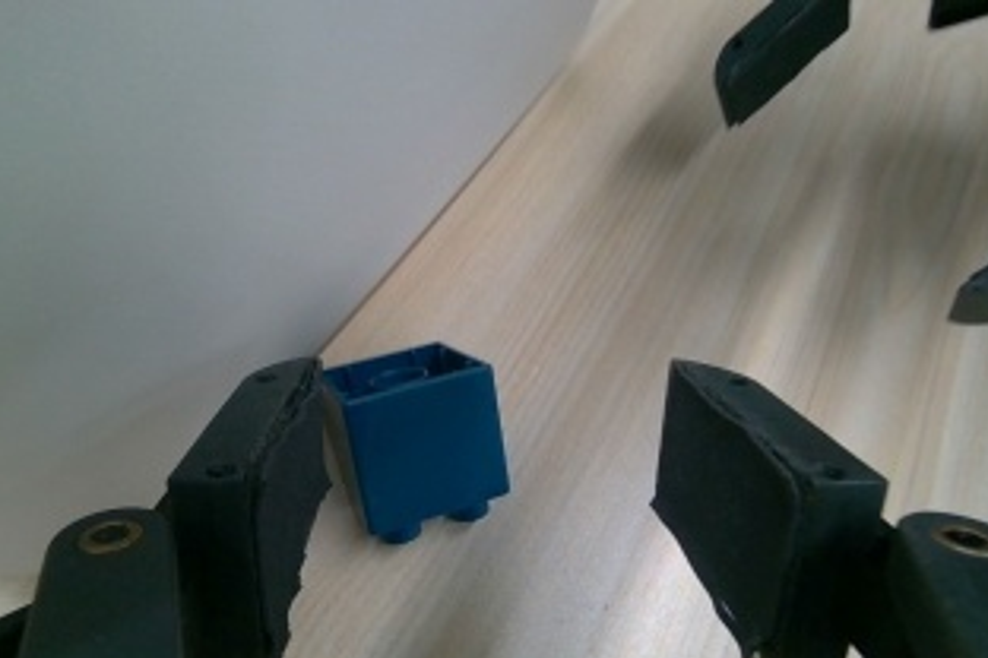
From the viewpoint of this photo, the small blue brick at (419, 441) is 5 in away.
